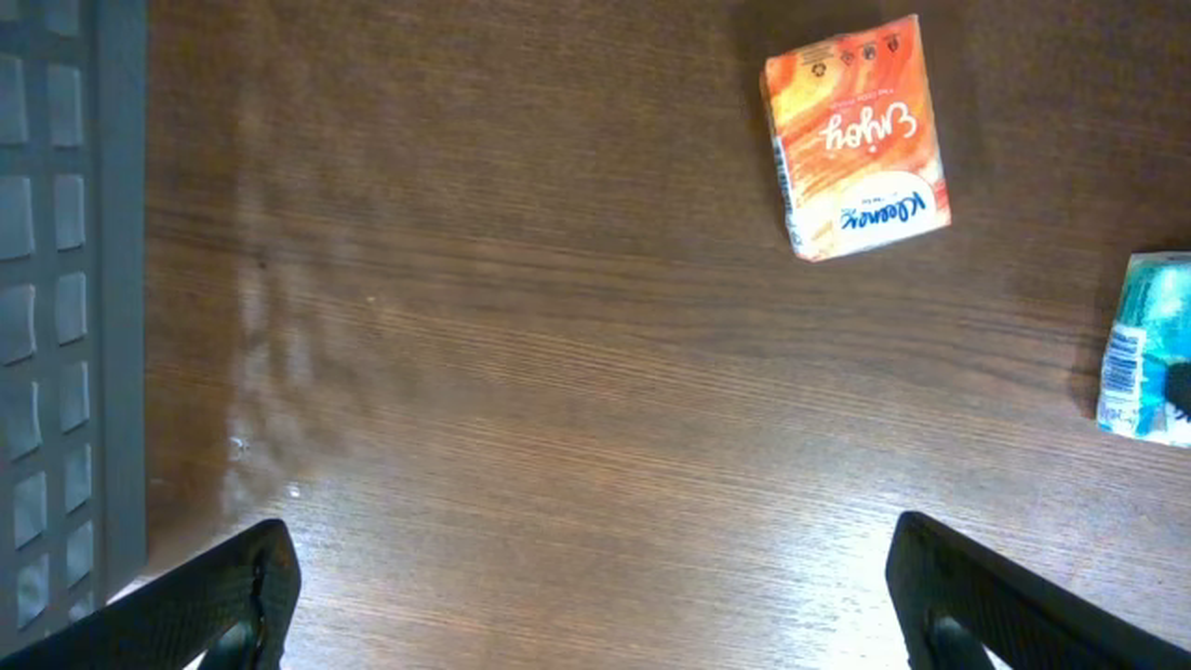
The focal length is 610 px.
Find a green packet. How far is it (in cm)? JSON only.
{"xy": [1147, 354], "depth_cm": 23.7}
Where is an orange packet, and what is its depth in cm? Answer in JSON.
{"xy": [845, 92], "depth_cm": 21.1}
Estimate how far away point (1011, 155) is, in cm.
23.8
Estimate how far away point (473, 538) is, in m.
0.299
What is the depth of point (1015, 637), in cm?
6.8
